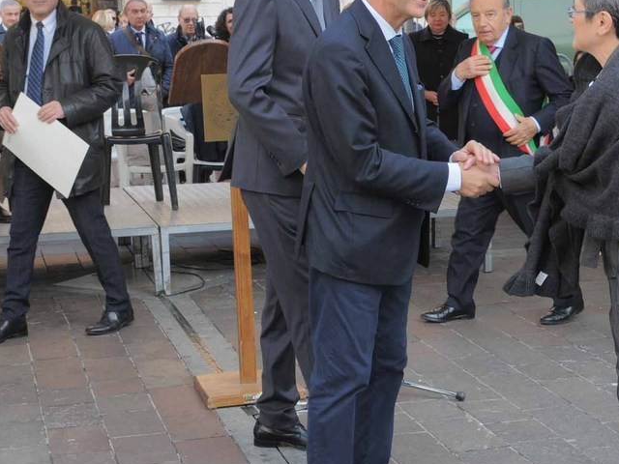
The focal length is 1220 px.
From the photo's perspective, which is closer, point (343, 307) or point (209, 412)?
point (343, 307)

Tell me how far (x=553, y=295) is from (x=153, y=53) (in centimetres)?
953

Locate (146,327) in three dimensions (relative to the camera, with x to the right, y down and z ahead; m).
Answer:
(-0.85, 0.50, 6.48)

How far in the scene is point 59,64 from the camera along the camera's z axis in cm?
611

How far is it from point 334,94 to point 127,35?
9.47 metres

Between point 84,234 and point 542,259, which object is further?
point 84,234

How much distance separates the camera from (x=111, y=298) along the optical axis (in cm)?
641

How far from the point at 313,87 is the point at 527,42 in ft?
11.2

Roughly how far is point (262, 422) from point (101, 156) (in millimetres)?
2084

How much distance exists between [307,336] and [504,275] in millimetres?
3755

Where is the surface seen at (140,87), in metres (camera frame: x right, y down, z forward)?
(-1.21, -1.04, 8.82)

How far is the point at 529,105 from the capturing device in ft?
20.9

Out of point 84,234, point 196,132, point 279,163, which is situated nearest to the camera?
point 279,163

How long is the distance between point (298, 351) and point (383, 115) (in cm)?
105

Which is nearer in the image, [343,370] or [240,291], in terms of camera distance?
[343,370]

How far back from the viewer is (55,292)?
24.4 ft

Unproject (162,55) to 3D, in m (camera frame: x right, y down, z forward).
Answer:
(-1.49, -1.80, 12.50)

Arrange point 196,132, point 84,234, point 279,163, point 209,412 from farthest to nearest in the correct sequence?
point 196,132, point 84,234, point 209,412, point 279,163

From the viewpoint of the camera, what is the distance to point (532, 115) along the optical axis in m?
6.33

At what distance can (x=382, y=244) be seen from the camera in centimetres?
338

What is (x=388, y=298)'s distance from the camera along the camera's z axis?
3.58 m

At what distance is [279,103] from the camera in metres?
4.06

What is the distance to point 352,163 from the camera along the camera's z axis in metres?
3.24
